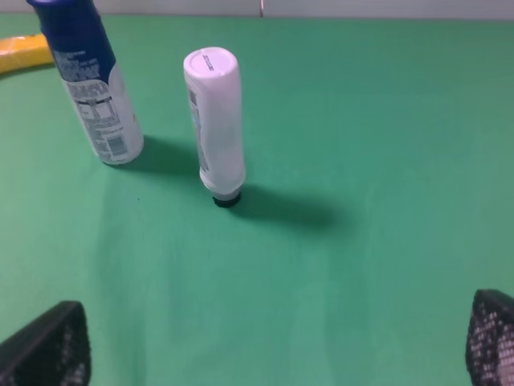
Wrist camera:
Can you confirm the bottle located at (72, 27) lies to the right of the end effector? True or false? False
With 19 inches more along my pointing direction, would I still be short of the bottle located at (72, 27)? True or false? False
